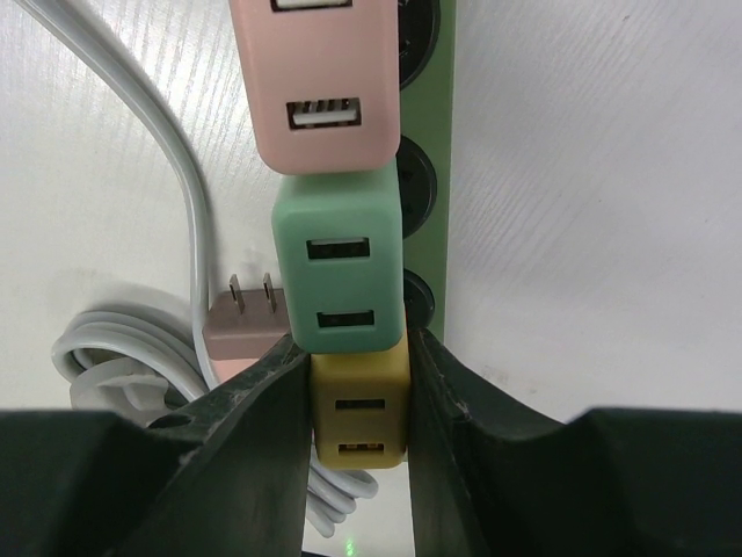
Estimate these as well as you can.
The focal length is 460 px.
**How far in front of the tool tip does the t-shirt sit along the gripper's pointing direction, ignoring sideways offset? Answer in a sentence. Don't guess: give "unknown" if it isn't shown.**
unknown

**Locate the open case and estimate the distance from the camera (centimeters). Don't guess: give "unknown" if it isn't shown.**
unknown

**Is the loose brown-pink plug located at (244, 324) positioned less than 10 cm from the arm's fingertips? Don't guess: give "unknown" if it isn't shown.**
Yes.

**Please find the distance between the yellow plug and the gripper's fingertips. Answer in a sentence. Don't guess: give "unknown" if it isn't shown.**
I estimate 3.9 cm.

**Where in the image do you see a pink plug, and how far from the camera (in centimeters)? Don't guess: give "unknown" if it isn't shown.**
(312, 80), 7.4 cm

